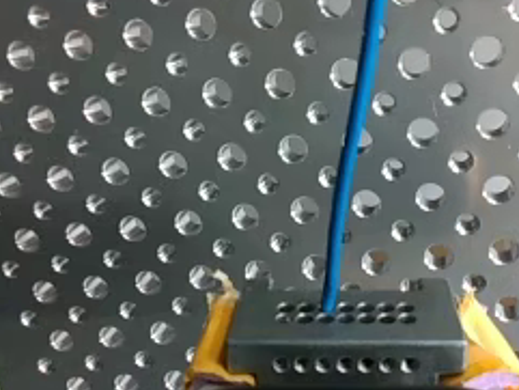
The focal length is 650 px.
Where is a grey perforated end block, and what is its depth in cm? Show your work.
Position in the image: (390, 341)
Edges: (231, 332), (461, 332)
Apparent size = 461 - 231 = 230 px
Actual size ≈ 3.9 cm
Depth = focal length * actual size / apparent size = 650 * 3.9 / 230 = 11.0 cm
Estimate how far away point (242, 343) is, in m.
0.11
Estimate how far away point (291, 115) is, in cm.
19.6
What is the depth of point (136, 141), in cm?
20.8
